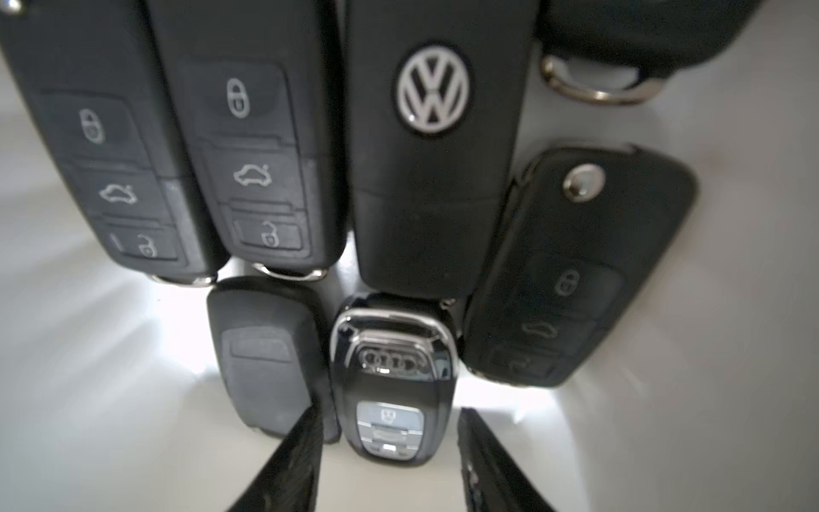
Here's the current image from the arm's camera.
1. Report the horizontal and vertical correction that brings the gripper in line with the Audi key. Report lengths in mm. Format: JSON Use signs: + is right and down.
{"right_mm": -1, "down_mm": -20}
